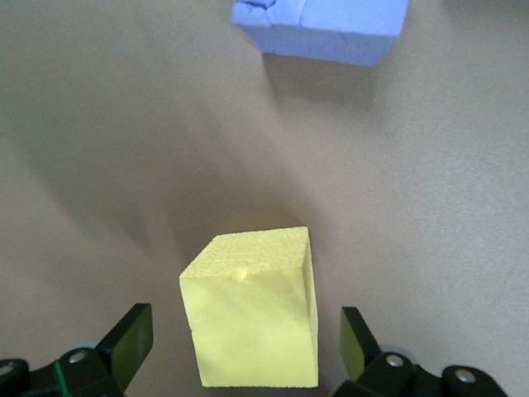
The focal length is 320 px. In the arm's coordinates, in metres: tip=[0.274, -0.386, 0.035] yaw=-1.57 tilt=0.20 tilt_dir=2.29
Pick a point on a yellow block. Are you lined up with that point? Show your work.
Yellow block: pixel (252, 318)
Where the gripper would land: (247, 323)
Offset right in the image ≈ 0.006 m
Offset up in the image ≈ 0.012 m
Image right, in the arm's axes = (cos(yaw), sin(yaw)) = (cos(-1.57), sin(-1.57)) = (0.001, -1.000)
Image up, in the arm's axes = (-sin(yaw), cos(yaw)) = (1.000, 0.001)
Move = offset right × image right + offset up × image up = 0.006 × (0.001, -1.000) + 0.012 × (1.000, 0.001) = (0.012, -0.006) m
Goal = tip + move = (0.274, -0.386) + (0.012, -0.006) = (0.286, -0.392) m
Distance to move = √(0.012² + (-0.006)²) = 0.013 m
Lined up (within 0.02 m)? 0.013 < 0.02, so yes
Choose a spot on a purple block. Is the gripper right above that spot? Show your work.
Purple block: pixel (321, 28)
Where the gripper would land: (247, 323)
Offset right in the image ≈ 0.035 m
Offset up in the image ≈ 0.132 m
Image right, in the arm's axes = (cos(yaw), sin(yaw)) = (cos(-1.57), sin(-1.57)) = (0.001, -1.000)
Image up, in the arm's axes = (-sin(yaw), cos(yaw)) = (1.000, 0.001)
Move = offset right × image right + offset up × image up = 0.035 × (0.001, -1.000) + 0.132 × (1.000, 0.001) = (0.132, -0.035) m
Goal = tip + move = (0.274, -0.386) + (0.132, -0.035) = (0.406, -0.421) m
Distance to move = √(0.132² + (-0.035)²) = 0.137 m
Lined up (within 0.02 m)? 0.137 ≥ 0.02, so no
